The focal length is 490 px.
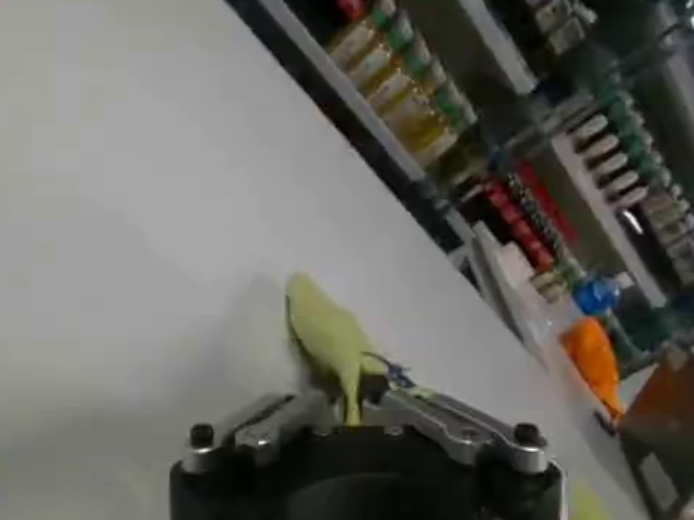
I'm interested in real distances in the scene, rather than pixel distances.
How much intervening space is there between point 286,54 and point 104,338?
1.390m

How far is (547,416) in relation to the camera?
65.7 cm

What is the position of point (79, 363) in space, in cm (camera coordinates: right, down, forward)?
(-8.4, 3.2, 14.9)

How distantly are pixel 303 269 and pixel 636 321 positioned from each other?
184.3 cm

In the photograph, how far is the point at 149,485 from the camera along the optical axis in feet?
0.477

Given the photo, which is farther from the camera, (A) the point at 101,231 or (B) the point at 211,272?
(B) the point at 211,272

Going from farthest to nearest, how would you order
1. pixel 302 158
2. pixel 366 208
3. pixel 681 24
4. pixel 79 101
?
pixel 681 24
pixel 366 208
pixel 302 158
pixel 79 101

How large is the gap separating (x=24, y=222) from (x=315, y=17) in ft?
3.892

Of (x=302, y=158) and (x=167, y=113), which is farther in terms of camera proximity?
(x=302, y=158)

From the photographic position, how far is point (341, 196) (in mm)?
461

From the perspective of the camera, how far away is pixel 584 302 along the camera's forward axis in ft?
3.464

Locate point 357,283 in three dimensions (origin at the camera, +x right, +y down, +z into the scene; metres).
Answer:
(0.007, 0.017, 0.373)

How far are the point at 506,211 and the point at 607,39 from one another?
0.506 metres

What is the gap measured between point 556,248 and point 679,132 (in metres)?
0.506

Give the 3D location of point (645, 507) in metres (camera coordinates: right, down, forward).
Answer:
(0.535, 0.445, 0.904)

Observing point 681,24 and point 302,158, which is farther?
point 681,24

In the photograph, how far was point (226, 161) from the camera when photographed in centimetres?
31.0

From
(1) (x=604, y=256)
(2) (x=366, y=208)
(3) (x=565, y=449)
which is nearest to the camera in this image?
(2) (x=366, y=208)

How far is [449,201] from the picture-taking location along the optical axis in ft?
4.417

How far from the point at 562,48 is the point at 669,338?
1060 millimetres

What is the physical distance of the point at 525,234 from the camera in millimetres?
1551

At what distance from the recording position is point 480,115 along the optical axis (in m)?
1.406

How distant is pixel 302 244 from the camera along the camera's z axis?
1.093 ft
